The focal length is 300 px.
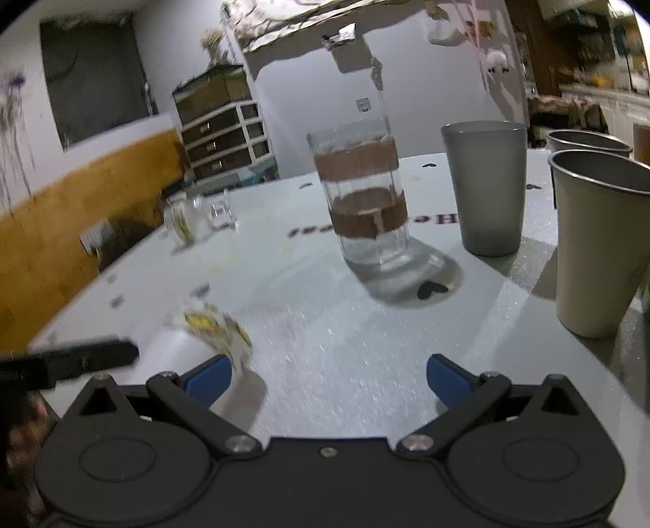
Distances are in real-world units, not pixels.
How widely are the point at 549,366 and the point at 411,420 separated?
0.277 feet

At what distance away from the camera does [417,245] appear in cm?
27.9

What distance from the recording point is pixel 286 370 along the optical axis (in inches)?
7.44

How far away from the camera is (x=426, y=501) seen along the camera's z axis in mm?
40

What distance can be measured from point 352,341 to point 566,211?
153mm

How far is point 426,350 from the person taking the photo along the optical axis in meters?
0.173

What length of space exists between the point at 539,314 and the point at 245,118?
47.47 inches

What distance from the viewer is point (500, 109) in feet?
2.838

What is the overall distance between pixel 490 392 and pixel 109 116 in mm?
1634

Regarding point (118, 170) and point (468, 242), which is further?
point (118, 170)

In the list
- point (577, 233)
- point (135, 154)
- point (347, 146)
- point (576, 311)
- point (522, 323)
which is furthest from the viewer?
point (135, 154)

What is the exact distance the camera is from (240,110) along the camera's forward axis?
100.7 cm

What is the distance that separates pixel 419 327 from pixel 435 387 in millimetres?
76

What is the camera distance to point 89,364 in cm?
11.2

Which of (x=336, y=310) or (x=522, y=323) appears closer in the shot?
(x=522, y=323)

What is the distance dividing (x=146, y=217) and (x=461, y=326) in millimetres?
1395

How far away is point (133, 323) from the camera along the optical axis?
299 millimetres

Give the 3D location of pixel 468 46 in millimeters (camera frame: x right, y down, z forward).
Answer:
(493, -852, 756)

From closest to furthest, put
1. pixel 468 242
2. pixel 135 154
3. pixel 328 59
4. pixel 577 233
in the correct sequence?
pixel 577 233 → pixel 468 242 → pixel 328 59 → pixel 135 154

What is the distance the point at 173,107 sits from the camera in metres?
1.215

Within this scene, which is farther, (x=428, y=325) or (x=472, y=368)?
(x=428, y=325)

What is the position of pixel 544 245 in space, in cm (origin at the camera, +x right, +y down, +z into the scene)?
(19.1, -3.3, 22.2)

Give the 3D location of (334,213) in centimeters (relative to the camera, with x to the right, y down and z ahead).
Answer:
(0.3, -6.1, 26.1)
